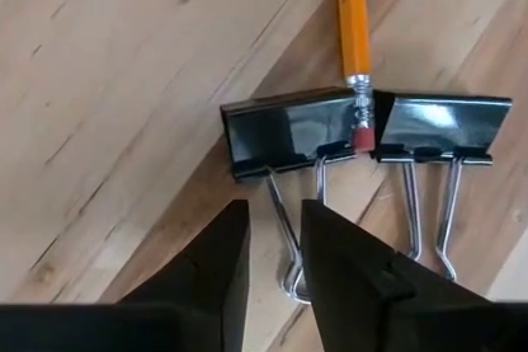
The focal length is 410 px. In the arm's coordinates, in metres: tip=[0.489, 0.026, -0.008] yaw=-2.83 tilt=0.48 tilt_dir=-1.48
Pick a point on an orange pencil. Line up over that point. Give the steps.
Orange pencil: pixel (354, 36)
Where the gripper would land: (279, 214)
Gap right in the image ≈ 0.018 m
Gap up in the image ≈ 0.048 m
Image right, in the arm's axes = (cos(yaw), sin(yaw)) = (cos(-2.83), sin(-2.83)) = (-0.952, -0.307)
Image up, in the arm's axes = (-sin(yaw), cos(yaw)) = (0.307, -0.952)
Move = gap right × image right + gap up × image up = 0.018 × (-0.952, -0.307) + 0.048 × (0.307, -0.952) = (-0.002, -0.051) m
Goal = tip + move = (0.489, 0.026) + (-0.002, -0.051) = (0.487, -0.025) m
Distance to move = √((-0.002)² + (-0.051)²) = 0.051 m
Already lined up (within 0.02 m)? 0.051 ≥ 0.02, so no
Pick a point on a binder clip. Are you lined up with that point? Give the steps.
Binder clip: pixel (437, 128)
Where the gripper would land: (279, 214)
Gap right in the image ≈ 0.039 m
Gap up in the image ≈ 0.022 m
Image right, in the arm's axes = (cos(yaw), sin(yaw)) = (cos(-2.83), sin(-2.83)) = (-0.952, -0.307)
Image up, in the arm's axes = (-sin(yaw), cos(yaw)) = (0.307, -0.952)
Move = gap right × image right + gap up × image up = 0.039 × (-0.952, -0.307) + 0.022 × (0.307, -0.952) = (-0.030, -0.033) m
Goal = tip + move = (0.489, 0.026) + (-0.030, -0.033) = (0.459, -0.007) m
Distance to move = √((-0.030)² + (-0.033)²) = 0.045 m
Lined up (within 0.02 m)? 0.045 ≥ 0.02, so no
